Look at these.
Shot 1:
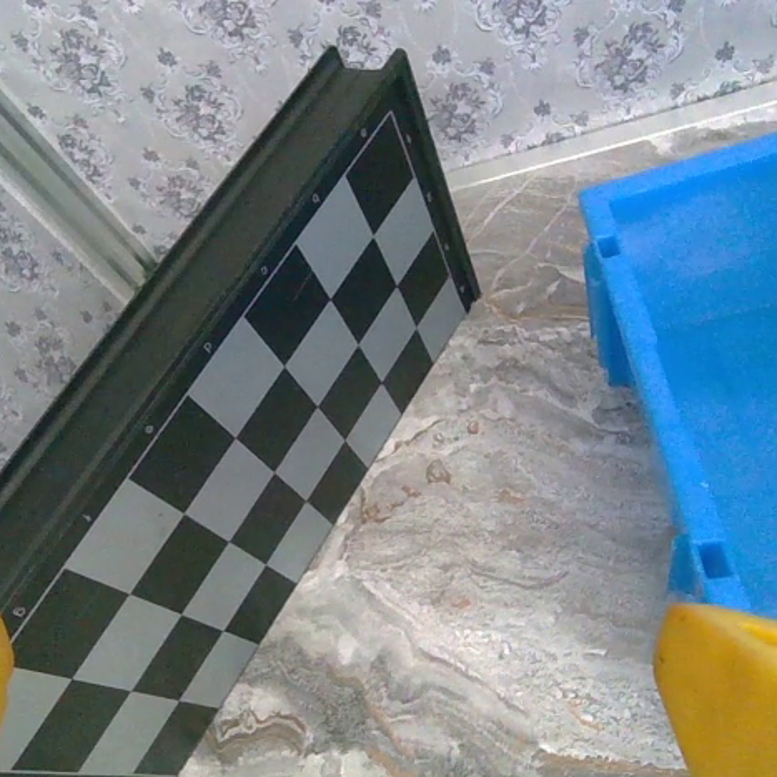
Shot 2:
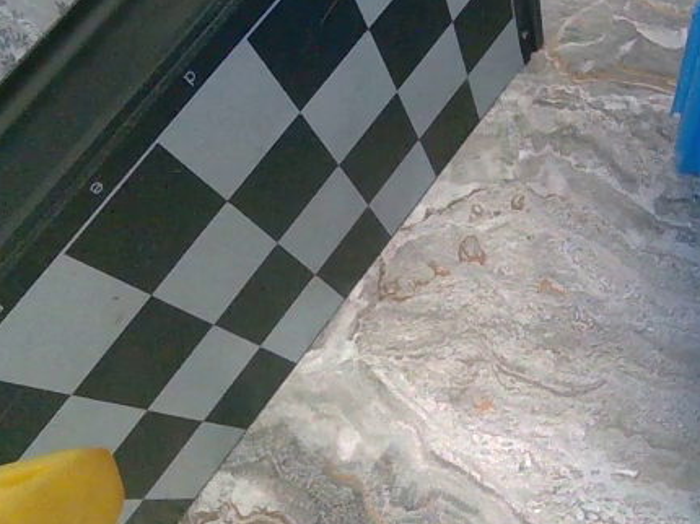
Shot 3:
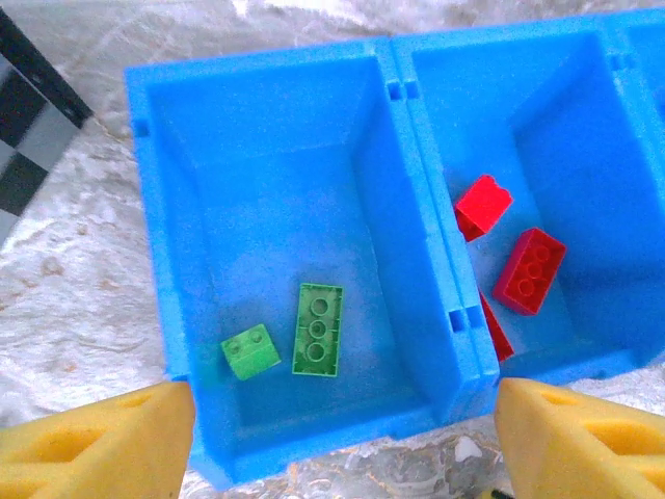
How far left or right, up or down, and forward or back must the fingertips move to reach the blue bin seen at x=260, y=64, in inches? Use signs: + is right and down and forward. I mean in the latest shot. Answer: -1.9, -2.6, 7.2
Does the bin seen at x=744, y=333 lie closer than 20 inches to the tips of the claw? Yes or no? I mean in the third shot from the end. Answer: yes
